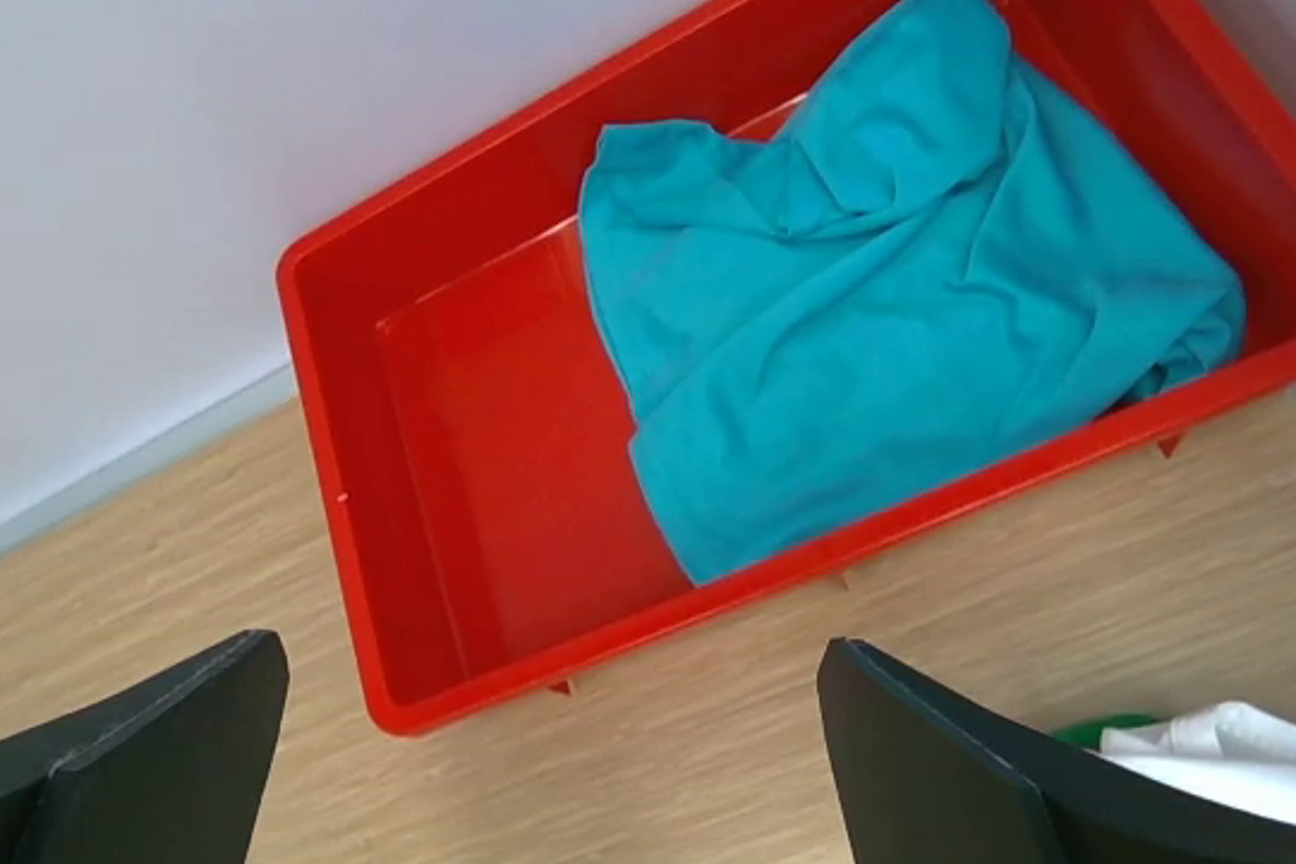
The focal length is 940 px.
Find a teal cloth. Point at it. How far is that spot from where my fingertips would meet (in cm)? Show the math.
Where the fingertips would meet: at (544, 662), depth: about 14.9 cm
Teal cloth: at (863, 305), depth: about 44.9 cm
Forward = object depth - fingertip depth = 44.9 - 14.9 = 30.0 cm
Right of the fingertips: about 14.8 cm
Down from the fingertips: about -13.5 cm
Total distance = sqrt(forward^2 + right^2 + down^2) = sqrt(30.0^2 + 14.8^2 + (-13.5)^2) = 36.1 cm
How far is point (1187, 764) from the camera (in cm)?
30.8
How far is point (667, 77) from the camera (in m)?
0.485
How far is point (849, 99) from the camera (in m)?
0.459
